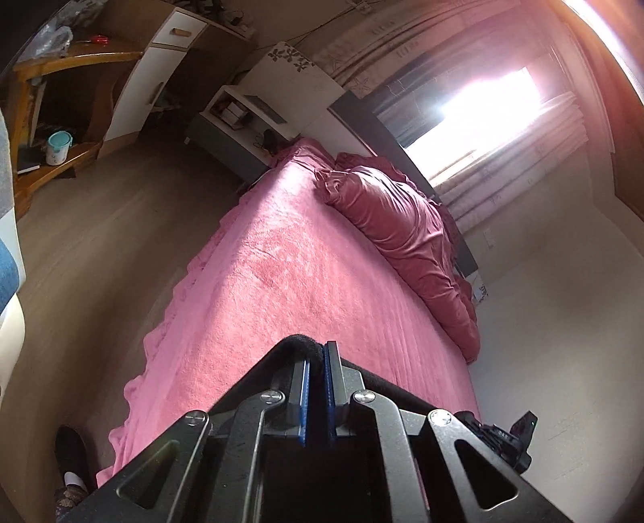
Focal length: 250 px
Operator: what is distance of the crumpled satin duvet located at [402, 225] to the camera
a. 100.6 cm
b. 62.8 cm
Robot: a. 100.6 cm
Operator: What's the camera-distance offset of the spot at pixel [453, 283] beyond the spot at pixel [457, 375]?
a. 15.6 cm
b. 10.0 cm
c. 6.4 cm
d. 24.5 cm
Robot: d. 24.5 cm
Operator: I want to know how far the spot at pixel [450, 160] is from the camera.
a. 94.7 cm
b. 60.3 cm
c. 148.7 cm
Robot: c. 148.7 cm
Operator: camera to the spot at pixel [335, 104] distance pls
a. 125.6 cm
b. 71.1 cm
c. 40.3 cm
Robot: a. 125.6 cm
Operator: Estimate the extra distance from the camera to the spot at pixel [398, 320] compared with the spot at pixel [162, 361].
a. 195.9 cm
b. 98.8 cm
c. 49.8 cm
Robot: c. 49.8 cm
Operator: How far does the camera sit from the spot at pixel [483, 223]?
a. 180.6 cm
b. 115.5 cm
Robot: a. 180.6 cm
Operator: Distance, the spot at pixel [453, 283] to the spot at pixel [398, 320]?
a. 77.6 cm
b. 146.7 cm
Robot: a. 77.6 cm
